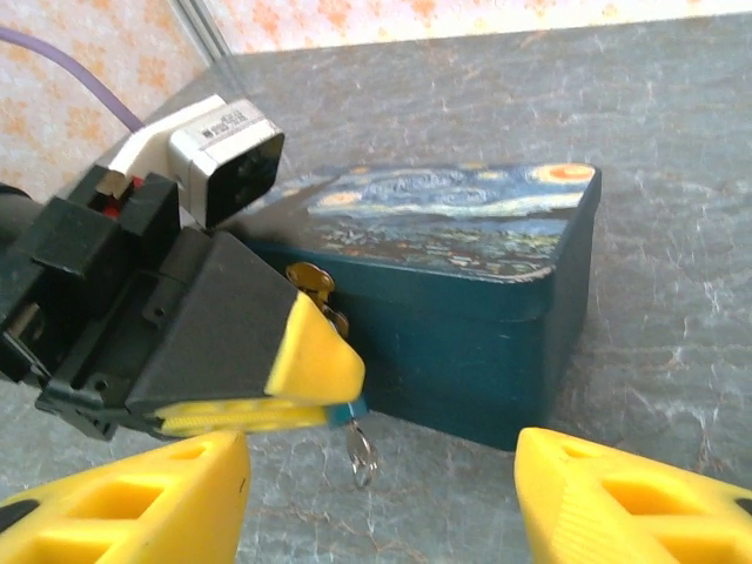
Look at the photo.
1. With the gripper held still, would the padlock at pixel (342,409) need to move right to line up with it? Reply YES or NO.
YES.
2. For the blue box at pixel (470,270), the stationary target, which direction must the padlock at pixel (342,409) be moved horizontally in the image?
Right.
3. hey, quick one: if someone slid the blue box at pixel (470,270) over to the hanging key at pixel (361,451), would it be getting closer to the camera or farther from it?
Farther.
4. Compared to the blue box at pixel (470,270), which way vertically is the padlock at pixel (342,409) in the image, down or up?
Down.
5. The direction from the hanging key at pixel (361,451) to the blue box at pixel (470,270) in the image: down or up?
Up.
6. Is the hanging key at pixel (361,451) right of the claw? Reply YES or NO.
NO.
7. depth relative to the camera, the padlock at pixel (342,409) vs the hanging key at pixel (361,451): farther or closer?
Closer.
